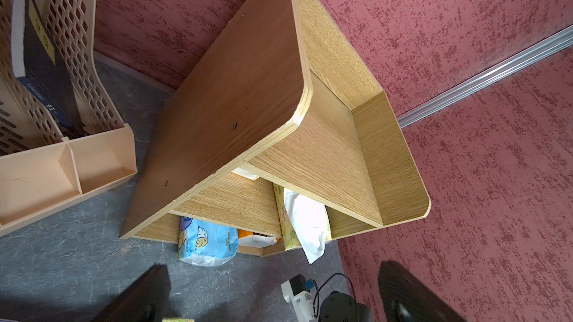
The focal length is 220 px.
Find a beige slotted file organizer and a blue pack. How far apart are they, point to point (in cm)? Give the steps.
Beige slotted file organizer: at (30, 172), depth ≈ 30.1 cm
Blue pack: at (208, 241), depth ≈ 41.7 cm
Offset across the image ≈ 24.8 cm
Depth offset = 41.7 - 30.1 = 11.6 cm
Total distance = √(offset across the image² + depth offset²) = √(24.8² + 11.6²) = 27.4 cm
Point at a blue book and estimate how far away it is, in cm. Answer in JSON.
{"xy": [39, 68], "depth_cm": 27.1}
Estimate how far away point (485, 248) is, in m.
0.62
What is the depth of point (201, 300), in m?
0.42
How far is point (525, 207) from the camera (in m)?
0.59
